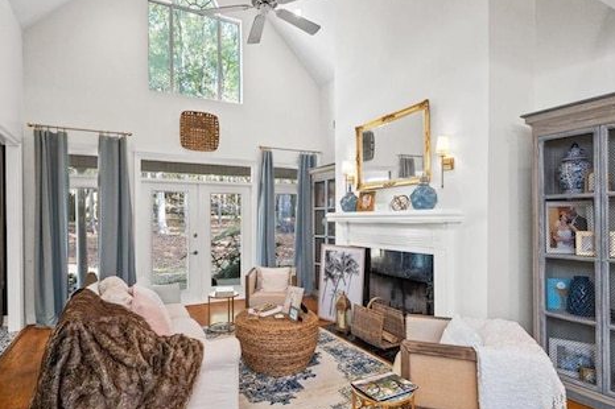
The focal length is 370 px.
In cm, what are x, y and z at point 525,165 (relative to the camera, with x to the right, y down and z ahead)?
(190, -34, 335)

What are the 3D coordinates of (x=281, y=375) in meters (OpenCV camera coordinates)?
(-0.22, 1.37, 2.97)

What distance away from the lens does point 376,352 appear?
3.56 m

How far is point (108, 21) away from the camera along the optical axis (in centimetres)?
479

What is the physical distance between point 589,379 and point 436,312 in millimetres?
1103

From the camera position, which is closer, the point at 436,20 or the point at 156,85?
the point at 436,20

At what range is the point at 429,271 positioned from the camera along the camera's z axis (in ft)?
11.7

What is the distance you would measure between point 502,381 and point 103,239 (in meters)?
4.51

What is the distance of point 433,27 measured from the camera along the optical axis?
3.60 metres

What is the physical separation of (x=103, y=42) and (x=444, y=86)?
14.2 ft

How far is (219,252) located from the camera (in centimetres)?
572

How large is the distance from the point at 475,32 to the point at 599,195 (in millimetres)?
1600

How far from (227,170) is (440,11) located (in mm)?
3575

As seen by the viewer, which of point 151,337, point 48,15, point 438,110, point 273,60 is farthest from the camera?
point 273,60

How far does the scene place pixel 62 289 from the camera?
4350 mm

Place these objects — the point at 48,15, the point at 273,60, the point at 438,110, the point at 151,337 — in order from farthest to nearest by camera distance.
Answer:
1. the point at 273,60
2. the point at 48,15
3. the point at 438,110
4. the point at 151,337

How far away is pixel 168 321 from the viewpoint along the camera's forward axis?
255cm

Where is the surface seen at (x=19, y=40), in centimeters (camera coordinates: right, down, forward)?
(-344, -196, 415)

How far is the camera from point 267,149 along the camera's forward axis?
5826 millimetres

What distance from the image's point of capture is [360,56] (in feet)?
14.9

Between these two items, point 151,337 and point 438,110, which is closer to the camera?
point 151,337

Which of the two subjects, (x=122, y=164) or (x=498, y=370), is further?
(x=122, y=164)

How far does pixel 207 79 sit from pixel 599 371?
548 centimetres
